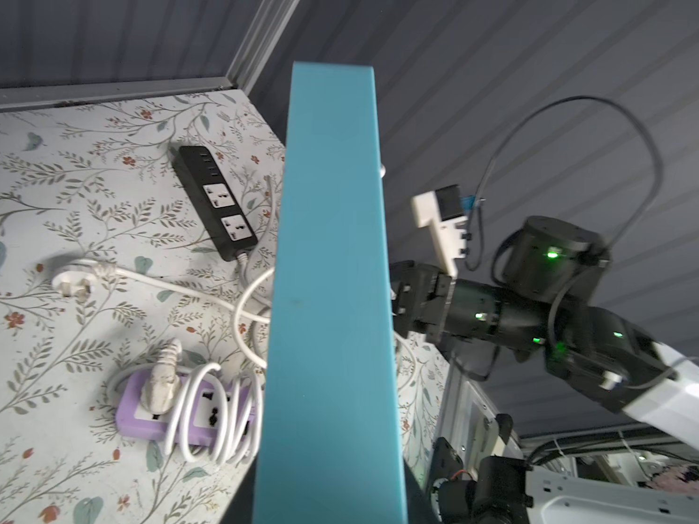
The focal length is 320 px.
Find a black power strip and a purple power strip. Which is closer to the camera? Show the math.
Black power strip: pixel (215, 202), depth ≈ 43.0 cm
Purple power strip: pixel (136, 424), depth ≈ 27.4 cm
Depths: 27.4 < 43.0
Closer: purple power strip
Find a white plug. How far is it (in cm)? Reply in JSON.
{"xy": [74, 280], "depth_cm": 29.8}
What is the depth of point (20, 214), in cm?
30.9
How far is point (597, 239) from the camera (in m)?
0.28
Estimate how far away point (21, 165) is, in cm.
32.7
